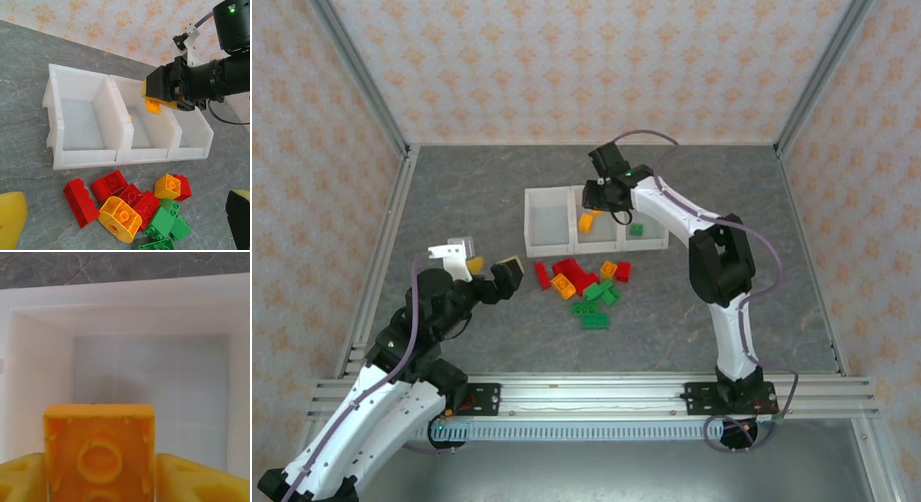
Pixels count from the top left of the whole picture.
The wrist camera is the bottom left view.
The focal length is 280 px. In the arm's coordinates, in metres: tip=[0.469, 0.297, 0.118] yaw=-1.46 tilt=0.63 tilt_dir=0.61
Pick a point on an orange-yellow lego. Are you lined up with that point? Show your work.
Orange-yellow lego: pixel (99, 464)
Spot straight below the gripper: (103, 466)
Error right in the picture ~ 0.001 m
Error up in the picture ~ 0.003 m
Picture right, in the arm's axes = (cos(yaw), sin(yaw)) = (cos(-1.46), sin(-1.46)) = (0.111, -0.994)
Picture up, in the arm's axes = (-sin(yaw), cos(yaw)) = (0.994, 0.111)
Move = error right * picture right + error up * picture up = 0.001 * (0.111, -0.994) + 0.003 * (0.994, 0.111) = (0.003, -0.001) m
New position = tip + move = (0.469, 0.297) + (0.003, -0.001) = (0.472, 0.296) m
Distance to move = sqrt(0.003**2 + (-0.001)**2) = 0.003 m
Lined up (within 0.02 m)? 0.003 < 0.02, so yes
